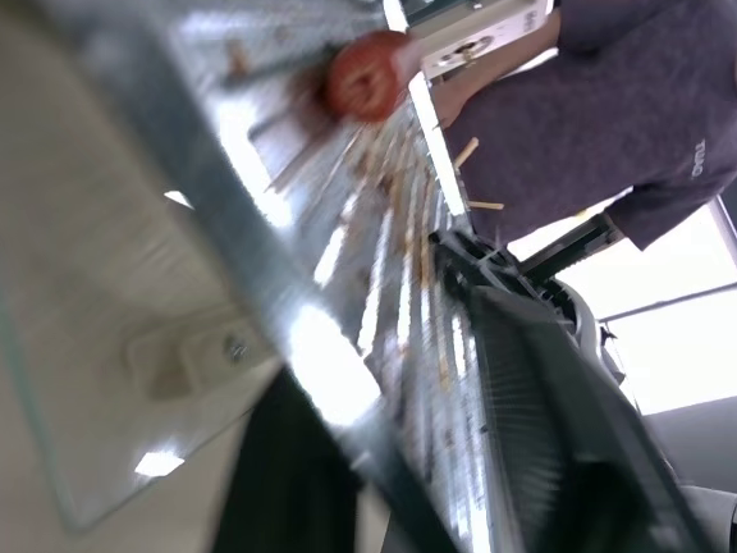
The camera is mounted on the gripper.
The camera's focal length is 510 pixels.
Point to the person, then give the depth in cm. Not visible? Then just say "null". (614, 97), 84.5 centimetres
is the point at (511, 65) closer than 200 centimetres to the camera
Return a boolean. true
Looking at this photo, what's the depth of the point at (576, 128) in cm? 86.4 centimetres
